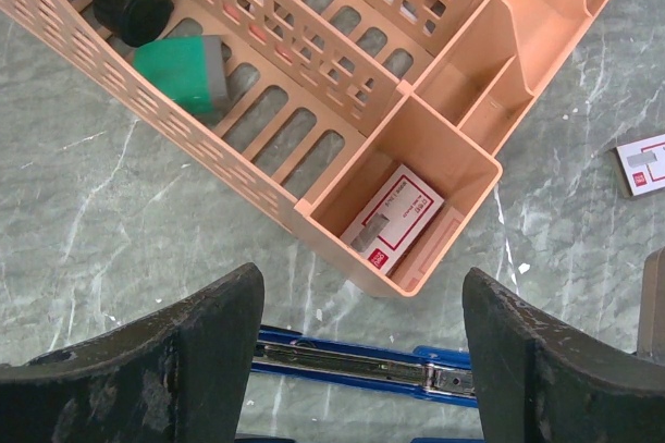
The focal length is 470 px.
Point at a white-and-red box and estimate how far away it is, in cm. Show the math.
Location: (396, 216)
Edges: (370, 201), (416, 238)
Size in pixels = √((416 − 370)² + (238 − 201)²) = 59 px
Actual size ≈ 3.7 cm
Distance from the camera = focal length × actual size ÷ size in pixels = 470 × 3.7 ÷ 59 = 29.5 cm
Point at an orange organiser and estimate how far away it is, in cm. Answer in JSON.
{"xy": [485, 37], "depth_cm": 28.4}
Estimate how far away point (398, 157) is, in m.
0.307
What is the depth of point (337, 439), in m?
0.286
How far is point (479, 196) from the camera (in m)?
0.240
